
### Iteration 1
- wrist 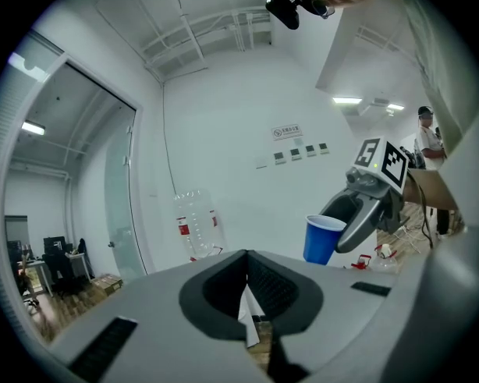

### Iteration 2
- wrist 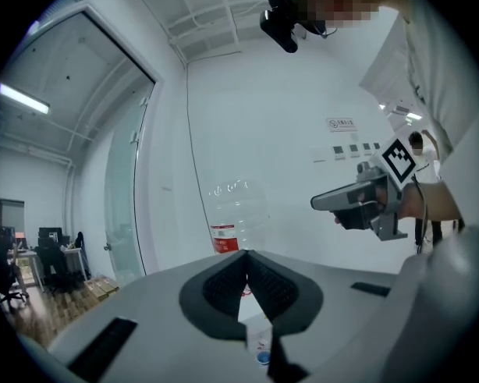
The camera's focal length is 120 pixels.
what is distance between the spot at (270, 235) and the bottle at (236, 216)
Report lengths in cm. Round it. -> 36 centimetres
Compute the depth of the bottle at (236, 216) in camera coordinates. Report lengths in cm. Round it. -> 38 centimetres
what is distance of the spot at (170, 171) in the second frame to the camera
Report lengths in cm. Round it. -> 78 centimetres
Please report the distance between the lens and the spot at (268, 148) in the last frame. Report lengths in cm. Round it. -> 69 centimetres
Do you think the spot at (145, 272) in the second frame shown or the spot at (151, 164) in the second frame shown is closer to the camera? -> the spot at (145, 272) in the second frame shown
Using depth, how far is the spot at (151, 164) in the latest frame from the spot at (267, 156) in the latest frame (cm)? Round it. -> 73 centimetres
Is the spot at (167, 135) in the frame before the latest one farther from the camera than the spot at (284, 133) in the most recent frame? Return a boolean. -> true
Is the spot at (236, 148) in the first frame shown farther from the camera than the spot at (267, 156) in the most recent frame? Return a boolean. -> true
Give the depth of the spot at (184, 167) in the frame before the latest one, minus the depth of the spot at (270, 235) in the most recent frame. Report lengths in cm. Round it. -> 36 centimetres
